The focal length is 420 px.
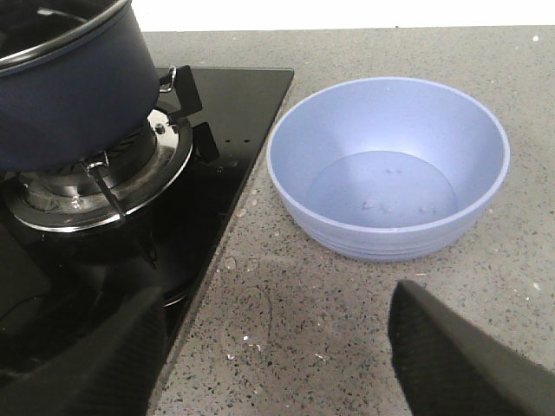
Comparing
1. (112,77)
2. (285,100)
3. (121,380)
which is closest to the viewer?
(121,380)

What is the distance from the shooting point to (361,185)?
331 millimetres

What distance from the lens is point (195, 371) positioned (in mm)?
260

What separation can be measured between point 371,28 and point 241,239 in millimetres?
340

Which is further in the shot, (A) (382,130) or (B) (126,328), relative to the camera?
(A) (382,130)

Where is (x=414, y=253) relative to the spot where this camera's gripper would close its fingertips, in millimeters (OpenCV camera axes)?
(75, -1, 125)

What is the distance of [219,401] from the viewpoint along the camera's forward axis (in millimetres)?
245

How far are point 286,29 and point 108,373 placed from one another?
0.539m

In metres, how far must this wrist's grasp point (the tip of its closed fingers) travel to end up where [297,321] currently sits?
0.162

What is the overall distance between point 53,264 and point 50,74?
0.476ft

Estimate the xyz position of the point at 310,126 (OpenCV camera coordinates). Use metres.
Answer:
(0.023, -0.056, 0.323)

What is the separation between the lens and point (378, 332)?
0.851 feet

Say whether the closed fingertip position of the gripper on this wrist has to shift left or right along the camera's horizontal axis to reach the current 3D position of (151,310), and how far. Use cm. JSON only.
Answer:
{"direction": "left", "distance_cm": 3.1}

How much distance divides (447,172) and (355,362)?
151 millimetres

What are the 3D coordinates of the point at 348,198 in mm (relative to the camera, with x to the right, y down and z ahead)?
(52, -1, 325)

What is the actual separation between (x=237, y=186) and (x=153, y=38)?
1.127 ft

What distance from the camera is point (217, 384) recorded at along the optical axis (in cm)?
25.2

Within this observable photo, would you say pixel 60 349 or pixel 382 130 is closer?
pixel 60 349

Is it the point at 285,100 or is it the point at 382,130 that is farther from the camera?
the point at 285,100

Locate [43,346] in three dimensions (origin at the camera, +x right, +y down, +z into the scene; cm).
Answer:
(-15.4, 9.6, 27.9)

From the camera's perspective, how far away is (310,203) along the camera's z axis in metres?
0.321

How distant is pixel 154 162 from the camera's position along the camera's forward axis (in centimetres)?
38.3

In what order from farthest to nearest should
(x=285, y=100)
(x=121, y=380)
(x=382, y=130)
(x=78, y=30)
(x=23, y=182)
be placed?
(x=285, y=100) → (x=23, y=182) → (x=382, y=130) → (x=78, y=30) → (x=121, y=380)

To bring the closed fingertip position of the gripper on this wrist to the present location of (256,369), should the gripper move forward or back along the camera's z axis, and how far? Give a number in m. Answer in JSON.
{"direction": "forward", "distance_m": 0.137}

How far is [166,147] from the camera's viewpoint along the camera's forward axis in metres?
0.397

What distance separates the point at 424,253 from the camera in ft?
0.807

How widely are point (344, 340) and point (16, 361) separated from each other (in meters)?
0.209
